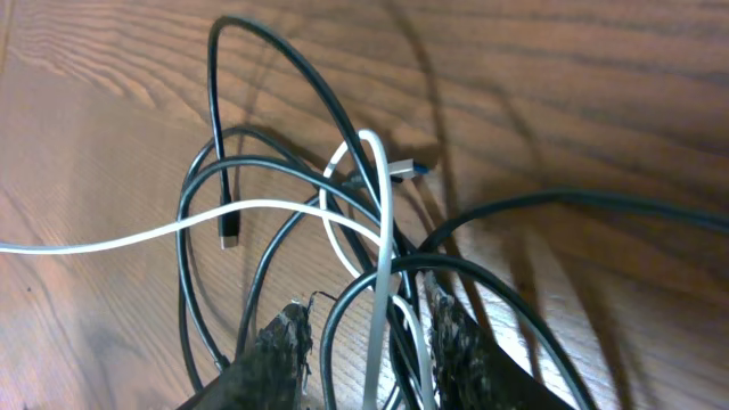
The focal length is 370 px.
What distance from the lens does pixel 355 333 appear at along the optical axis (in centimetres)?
16.9

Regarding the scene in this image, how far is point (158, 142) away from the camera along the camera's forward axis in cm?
28.3

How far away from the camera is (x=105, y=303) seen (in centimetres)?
32.4

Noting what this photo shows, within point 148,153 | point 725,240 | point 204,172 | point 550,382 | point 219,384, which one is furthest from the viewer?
point 148,153

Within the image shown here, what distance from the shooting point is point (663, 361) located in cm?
10.6

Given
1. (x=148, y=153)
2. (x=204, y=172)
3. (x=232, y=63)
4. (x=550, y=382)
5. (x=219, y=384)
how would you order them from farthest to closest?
(x=148, y=153) > (x=232, y=63) > (x=204, y=172) > (x=550, y=382) > (x=219, y=384)

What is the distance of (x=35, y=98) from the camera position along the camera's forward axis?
0.475 metres

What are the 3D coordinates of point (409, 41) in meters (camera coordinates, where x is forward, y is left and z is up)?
(0.161, -0.021, 0.071)

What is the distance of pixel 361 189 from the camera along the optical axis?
0.167 meters

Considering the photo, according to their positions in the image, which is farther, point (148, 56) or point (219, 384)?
point (148, 56)

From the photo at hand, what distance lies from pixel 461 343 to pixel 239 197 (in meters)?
0.180

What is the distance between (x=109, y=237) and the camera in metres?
0.325

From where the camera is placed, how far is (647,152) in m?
0.111

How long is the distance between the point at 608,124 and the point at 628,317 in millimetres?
60

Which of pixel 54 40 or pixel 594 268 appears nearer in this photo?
pixel 594 268

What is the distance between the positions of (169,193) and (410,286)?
0.695 ft

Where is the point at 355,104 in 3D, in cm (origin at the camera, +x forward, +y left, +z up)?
(17.6, 0.2, 4.7)

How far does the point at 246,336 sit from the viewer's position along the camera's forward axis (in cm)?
21.3

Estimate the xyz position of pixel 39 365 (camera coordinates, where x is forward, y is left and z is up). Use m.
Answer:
(0.412, 0.362, -0.182)

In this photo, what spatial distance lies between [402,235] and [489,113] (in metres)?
0.057

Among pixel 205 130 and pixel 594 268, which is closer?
pixel 594 268

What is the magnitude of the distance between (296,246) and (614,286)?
0.138 meters
